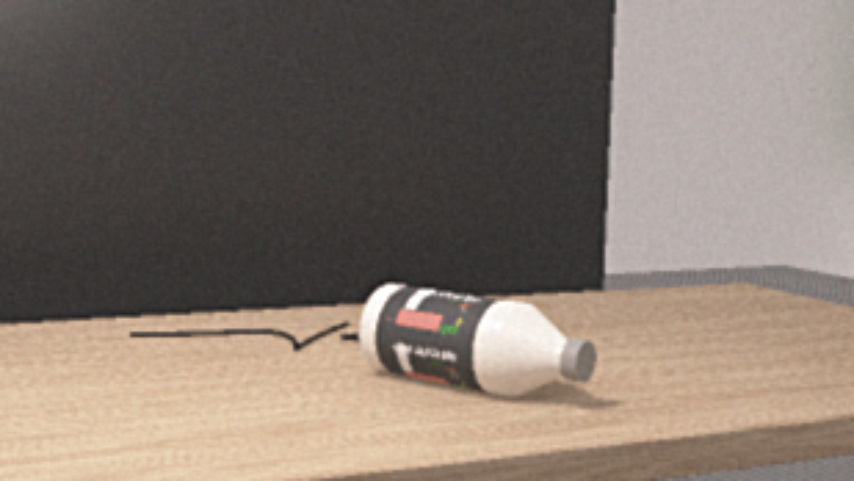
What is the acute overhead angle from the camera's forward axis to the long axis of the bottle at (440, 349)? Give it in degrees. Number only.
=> 53
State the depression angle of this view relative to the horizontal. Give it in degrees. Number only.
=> 7
